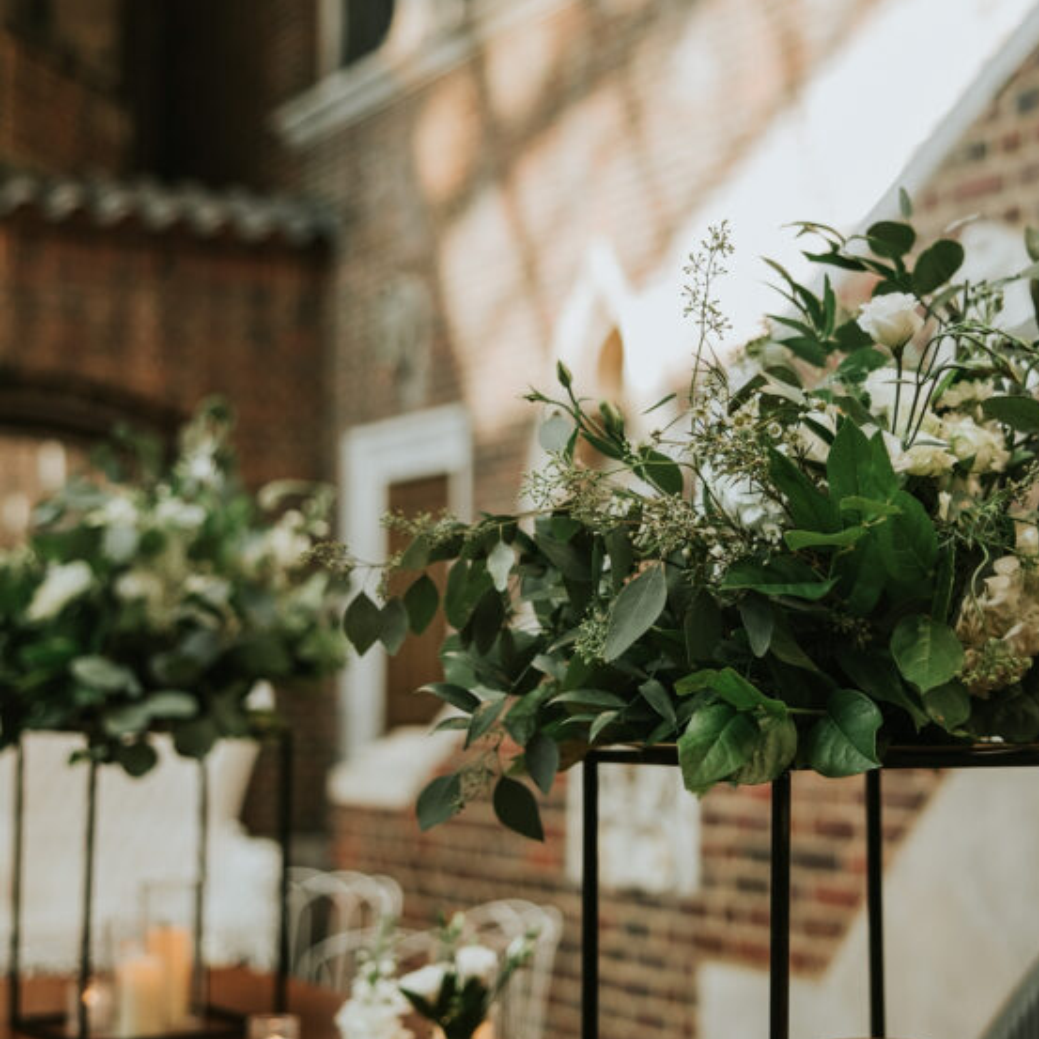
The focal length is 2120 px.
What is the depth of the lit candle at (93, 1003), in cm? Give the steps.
Opposite edges: (97, 974), (97, 1038)
Real span ≈ 9.4 cm
Span in pixels = 1038 - 974 = 64 px
Depth = focal length · real span / span in pixels = 2120 · 9.4 / 64 = 311.4 cm
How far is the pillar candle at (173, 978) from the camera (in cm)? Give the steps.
Opposite edges: (163, 922), (179, 1031)
Real span ≈ 16.2 cm
Span in pixels = √((179 - 163)² + (1031 - 922)²) = 110 px
Depth = focal length · real span / span in pixels = 2120 · 16.2 / 110 = 312.2 cm
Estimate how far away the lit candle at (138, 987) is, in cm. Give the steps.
Opposite edges: (138, 947), (136, 1038)
Real span ≈ 13.1 cm
Span in pixels = √((138 - 136)² + (1038 - 947)²) = 91 px
Depth = focal length · real span / span in pixels = 2120 · 13.1 / 91 = 305.2 cm
